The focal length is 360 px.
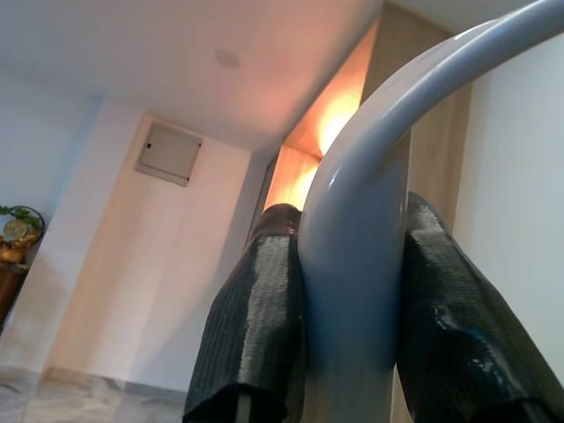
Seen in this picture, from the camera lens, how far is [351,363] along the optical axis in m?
0.071

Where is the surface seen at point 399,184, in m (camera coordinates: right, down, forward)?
(0.021, -0.004, 0.065)

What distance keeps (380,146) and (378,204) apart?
0.033ft

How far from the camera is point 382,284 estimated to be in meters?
0.065

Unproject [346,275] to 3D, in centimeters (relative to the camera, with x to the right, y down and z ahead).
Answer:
(1.2, 1.3, 6.5)

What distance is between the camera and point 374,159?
63 millimetres

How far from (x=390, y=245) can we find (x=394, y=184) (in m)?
0.011

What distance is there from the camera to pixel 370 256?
6.4cm

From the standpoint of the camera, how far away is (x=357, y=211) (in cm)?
6.2

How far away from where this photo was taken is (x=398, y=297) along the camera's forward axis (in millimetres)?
67

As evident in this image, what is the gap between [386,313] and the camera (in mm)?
67

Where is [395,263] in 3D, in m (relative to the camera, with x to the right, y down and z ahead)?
(0.021, 0.011, 0.065)

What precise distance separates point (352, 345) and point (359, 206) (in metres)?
0.028

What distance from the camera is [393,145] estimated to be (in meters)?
0.063

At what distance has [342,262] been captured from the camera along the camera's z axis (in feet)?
0.210

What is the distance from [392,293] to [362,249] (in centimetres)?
1.1
